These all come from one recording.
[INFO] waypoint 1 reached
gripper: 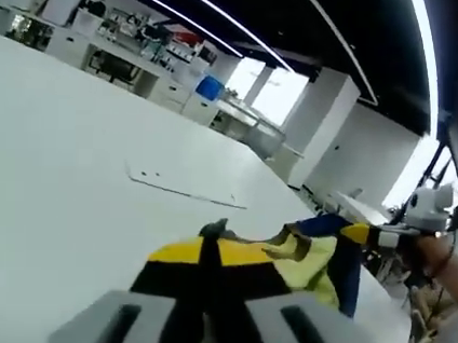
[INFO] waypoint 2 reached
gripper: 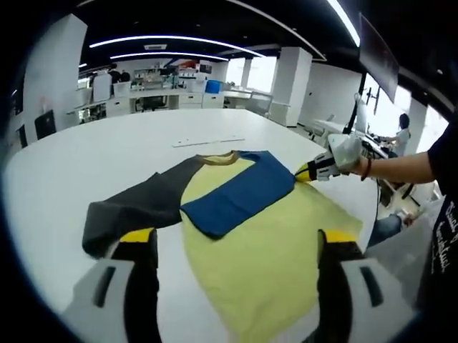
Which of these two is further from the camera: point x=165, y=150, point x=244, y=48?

point x=244, y=48

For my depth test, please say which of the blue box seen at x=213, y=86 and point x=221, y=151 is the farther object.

the blue box seen at x=213, y=86

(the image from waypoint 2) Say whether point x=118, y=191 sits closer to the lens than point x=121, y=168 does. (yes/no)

yes

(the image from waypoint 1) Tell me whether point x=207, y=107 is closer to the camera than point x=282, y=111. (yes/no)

yes

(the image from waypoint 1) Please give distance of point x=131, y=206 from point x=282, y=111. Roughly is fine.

5.7 metres

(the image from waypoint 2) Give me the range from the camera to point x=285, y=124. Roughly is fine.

3.9 metres

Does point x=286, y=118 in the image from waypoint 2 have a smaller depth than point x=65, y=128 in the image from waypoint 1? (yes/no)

no

